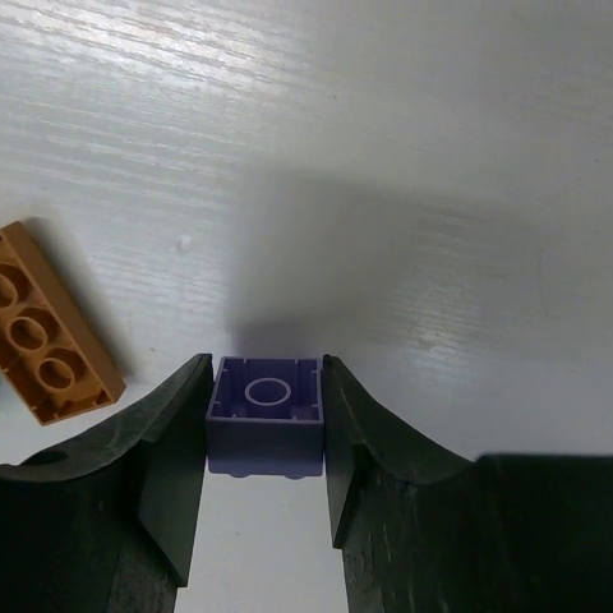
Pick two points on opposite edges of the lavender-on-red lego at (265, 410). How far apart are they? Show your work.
Physical size ~ 3.3 cm
Opposite edges: (264, 473), (266, 359)
Size in the image = sqrt((266 - 264)**2 + (473 - 359)**2) = 114 px
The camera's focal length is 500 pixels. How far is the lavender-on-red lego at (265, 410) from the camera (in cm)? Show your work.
Depth = focal length * physical size / size in the image = 500 * 3.3 / 114 = 14.5 cm
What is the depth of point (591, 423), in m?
0.166
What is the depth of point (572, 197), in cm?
13.5
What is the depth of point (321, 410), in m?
0.130
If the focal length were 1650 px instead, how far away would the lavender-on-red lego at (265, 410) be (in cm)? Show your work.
Depth = focal length * physical size / size in the image = 1650 * 3.3 / 114 = 47.8 cm
